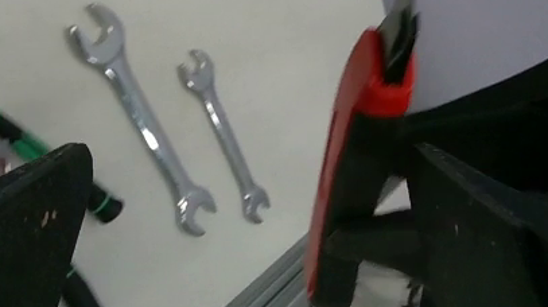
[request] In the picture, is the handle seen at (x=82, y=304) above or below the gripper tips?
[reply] below
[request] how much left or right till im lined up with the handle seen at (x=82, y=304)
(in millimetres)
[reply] 102 millimetres left
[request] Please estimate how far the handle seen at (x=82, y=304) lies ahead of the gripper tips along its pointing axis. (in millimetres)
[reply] 18 millimetres
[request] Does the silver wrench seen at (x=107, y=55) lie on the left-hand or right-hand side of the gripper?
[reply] left
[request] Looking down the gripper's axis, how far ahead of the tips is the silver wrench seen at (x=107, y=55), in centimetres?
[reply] 15.8 centimetres
